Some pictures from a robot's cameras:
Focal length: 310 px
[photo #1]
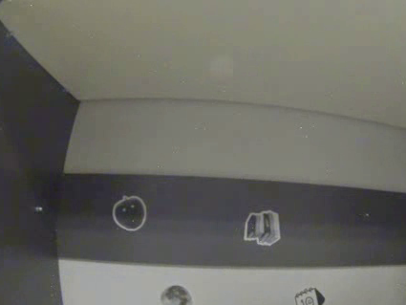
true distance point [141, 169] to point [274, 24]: 25.5 cm
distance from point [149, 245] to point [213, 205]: 10.0 cm
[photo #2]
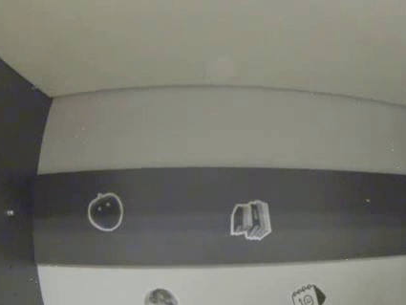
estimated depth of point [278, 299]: 30.0 cm
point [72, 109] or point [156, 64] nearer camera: Point [156, 64]
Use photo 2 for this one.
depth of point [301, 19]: 23.5 cm
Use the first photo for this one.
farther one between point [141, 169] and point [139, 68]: Point [141, 169]
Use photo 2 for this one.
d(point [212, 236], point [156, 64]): 22.8 cm
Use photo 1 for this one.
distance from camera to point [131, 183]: 39.6 cm
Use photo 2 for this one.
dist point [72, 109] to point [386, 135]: 42.4 cm
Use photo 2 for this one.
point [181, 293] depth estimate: 31.3 cm
